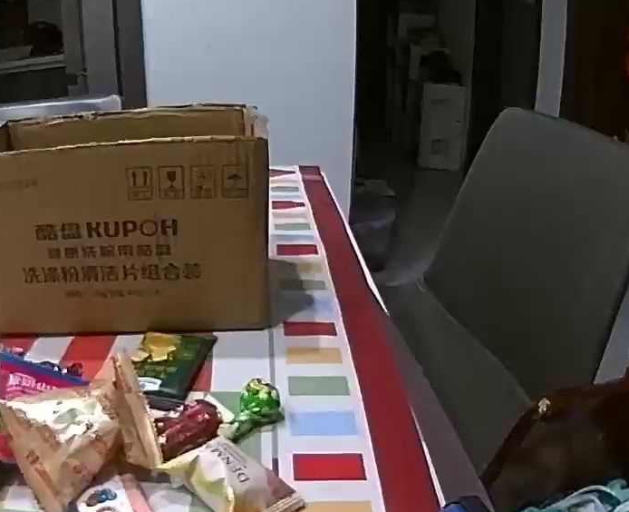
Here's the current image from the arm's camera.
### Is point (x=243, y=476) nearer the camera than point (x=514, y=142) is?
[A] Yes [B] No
[A]

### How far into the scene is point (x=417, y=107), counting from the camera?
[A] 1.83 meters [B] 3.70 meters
[B]

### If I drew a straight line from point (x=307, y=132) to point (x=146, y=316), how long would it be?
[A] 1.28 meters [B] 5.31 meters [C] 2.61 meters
[A]

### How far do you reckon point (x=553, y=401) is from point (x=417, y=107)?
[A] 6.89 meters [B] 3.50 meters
[B]

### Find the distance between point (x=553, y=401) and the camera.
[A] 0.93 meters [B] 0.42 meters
[B]

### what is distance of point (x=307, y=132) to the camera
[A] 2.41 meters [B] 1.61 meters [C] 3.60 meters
[B]

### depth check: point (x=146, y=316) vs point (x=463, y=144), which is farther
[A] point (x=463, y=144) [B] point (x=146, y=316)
[A]

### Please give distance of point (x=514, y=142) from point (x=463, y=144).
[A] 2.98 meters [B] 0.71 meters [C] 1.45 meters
[A]

